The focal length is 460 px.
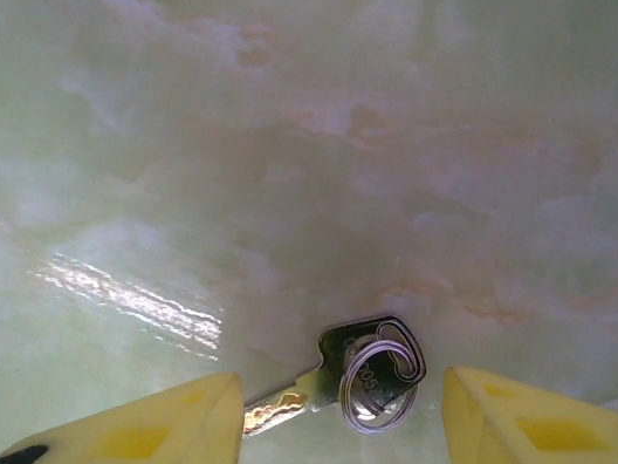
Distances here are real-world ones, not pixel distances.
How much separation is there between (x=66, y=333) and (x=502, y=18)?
0.127 m

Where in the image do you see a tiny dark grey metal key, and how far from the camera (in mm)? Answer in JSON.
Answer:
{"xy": [349, 382], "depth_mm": 108}

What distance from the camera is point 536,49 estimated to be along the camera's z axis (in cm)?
9.4

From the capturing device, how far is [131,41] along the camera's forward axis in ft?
0.338

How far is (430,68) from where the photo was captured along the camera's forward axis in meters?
0.097

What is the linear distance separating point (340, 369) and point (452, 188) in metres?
0.051

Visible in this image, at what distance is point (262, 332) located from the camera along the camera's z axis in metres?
0.113

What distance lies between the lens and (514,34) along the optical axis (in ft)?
0.307

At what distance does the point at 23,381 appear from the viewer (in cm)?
12.3

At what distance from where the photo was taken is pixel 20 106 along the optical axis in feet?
0.357

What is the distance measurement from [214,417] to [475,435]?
0.139ft

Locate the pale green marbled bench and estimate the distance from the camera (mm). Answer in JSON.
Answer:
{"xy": [308, 107], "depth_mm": 101}

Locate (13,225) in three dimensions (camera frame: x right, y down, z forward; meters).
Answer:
(-0.072, -0.002, 0.115)

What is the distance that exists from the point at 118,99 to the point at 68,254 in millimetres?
40

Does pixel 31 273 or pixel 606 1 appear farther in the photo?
pixel 31 273

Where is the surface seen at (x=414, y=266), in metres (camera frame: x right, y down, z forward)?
(0.025, 0.008, 0.105)

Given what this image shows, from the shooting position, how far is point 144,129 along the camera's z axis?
0.350ft

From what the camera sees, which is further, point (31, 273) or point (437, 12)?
point (31, 273)
